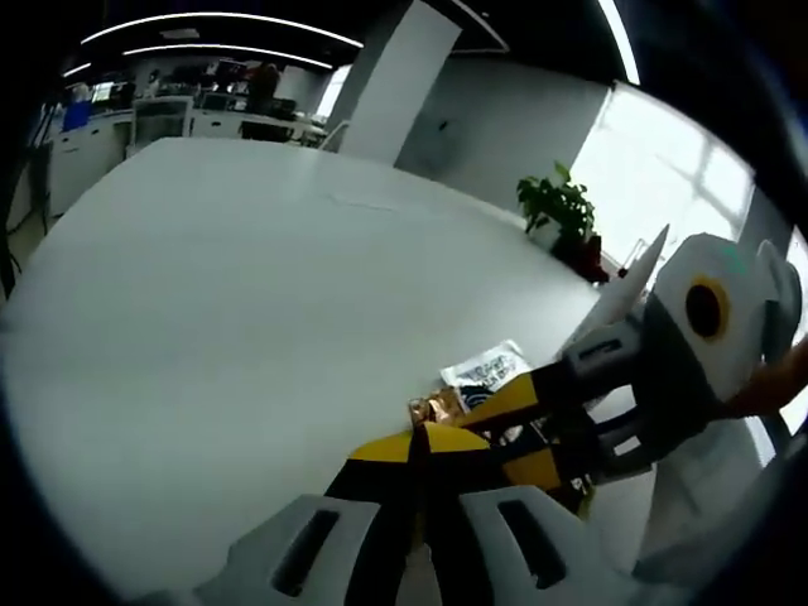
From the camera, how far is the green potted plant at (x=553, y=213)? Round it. Approx. 87 cm
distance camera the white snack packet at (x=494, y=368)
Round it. Approx. 21 cm
